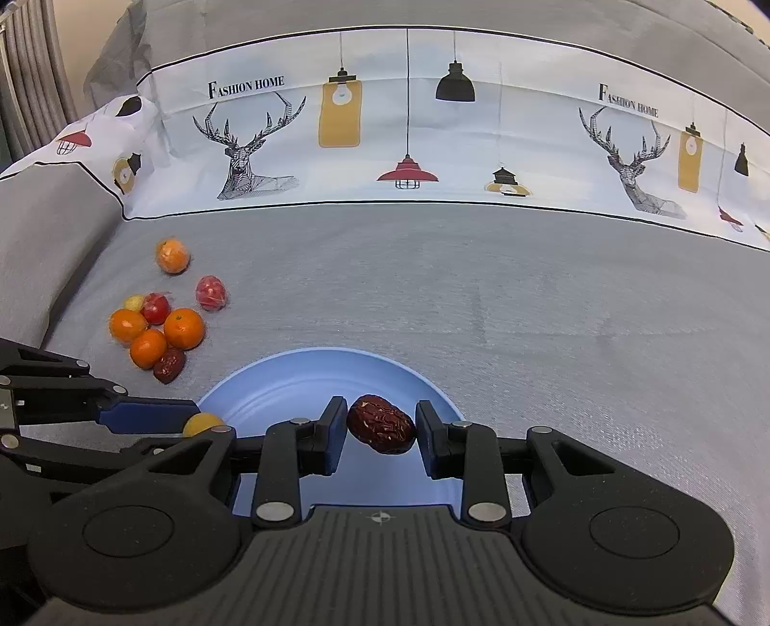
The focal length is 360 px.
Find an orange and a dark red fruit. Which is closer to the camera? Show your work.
Orange: pixel (186, 329), depth ≈ 27.5 cm
Dark red fruit: pixel (378, 424), depth ≈ 13.2 cm
Depths: 13.2 < 27.5
Answer: dark red fruit
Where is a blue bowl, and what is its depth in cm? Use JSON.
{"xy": [295, 383], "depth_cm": 24.9}
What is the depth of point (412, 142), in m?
0.473
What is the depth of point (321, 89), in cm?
45.7
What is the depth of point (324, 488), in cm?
20.7
